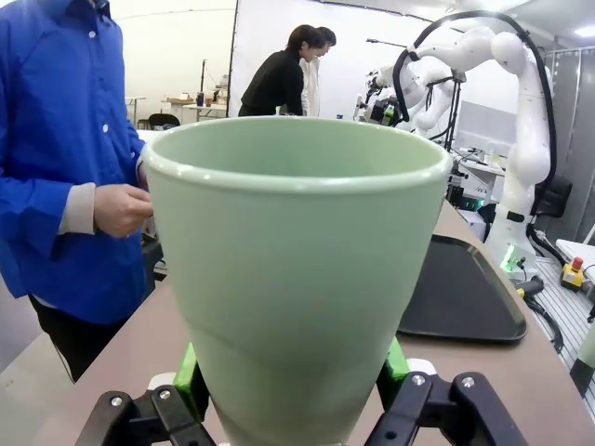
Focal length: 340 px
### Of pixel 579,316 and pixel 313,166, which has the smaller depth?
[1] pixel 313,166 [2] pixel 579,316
1

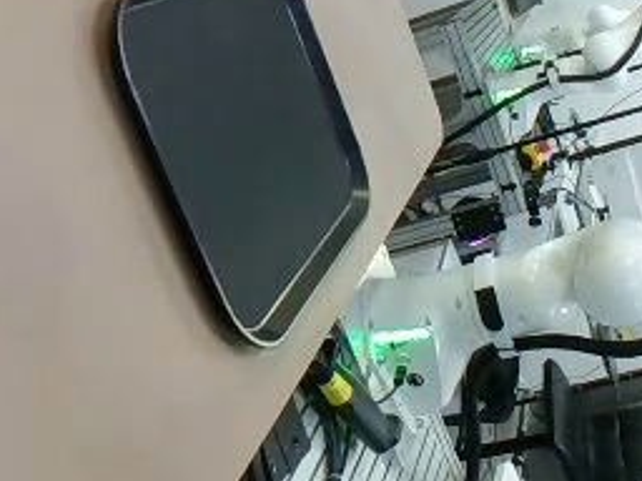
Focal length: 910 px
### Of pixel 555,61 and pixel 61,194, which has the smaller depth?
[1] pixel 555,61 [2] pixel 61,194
2

